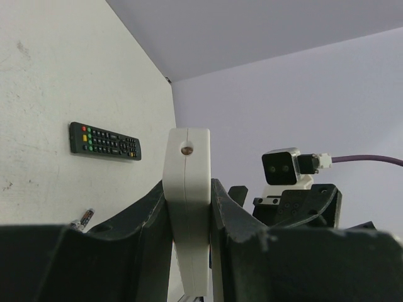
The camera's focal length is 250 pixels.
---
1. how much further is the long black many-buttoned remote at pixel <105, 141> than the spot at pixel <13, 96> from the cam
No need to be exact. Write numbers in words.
thirteen centimetres
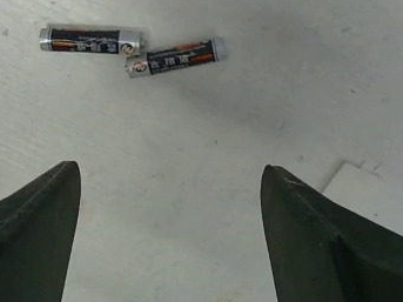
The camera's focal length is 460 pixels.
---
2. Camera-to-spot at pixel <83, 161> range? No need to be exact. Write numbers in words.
twenty-two centimetres
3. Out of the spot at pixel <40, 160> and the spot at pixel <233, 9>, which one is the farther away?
the spot at pixel <40, 160>
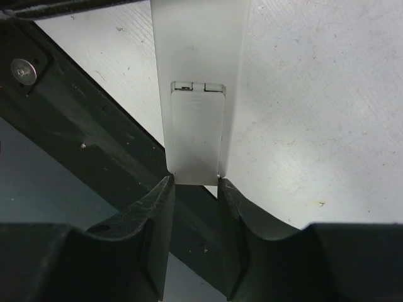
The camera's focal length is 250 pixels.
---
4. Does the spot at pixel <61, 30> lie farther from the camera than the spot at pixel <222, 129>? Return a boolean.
true
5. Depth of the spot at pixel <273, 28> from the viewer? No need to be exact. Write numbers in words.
twenty-three centimetres
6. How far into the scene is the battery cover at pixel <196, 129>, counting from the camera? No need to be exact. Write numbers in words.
fourteen centimetres
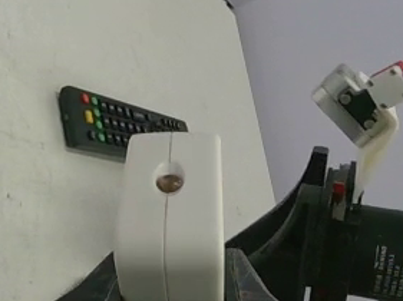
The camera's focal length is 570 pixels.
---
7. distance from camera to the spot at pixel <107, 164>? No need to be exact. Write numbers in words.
forty-six centimetres
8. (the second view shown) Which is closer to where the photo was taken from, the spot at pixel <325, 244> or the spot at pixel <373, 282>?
the spot at pixel <373, 282>
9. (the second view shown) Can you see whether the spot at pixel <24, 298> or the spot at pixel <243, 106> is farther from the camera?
the spot at pixel <243, 106>
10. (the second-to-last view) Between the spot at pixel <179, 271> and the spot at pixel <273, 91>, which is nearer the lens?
the spot at pixel <273, 91>
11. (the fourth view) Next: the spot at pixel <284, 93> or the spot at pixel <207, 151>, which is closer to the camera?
the spot at pixel <207, 151>
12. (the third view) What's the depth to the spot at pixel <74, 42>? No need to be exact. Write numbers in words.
twenty-seven centimetres
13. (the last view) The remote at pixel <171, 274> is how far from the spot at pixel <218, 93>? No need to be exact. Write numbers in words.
seventy centimetres
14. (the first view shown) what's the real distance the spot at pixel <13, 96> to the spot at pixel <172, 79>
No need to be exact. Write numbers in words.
seventy-three centimetres
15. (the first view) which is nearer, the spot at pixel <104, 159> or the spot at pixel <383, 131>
the spot at pixel <104, 159>
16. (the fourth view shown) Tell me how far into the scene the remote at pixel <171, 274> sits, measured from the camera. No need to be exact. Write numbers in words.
nine centimetres
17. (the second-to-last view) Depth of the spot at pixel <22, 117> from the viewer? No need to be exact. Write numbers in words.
thirty-two centimetres
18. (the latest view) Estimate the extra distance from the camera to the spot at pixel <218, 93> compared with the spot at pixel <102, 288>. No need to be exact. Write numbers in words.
sixty-nine centimetres
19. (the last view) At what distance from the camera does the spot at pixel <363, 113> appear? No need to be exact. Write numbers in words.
thirty centimetres
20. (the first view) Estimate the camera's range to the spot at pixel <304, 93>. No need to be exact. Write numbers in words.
eighty-six centimetres
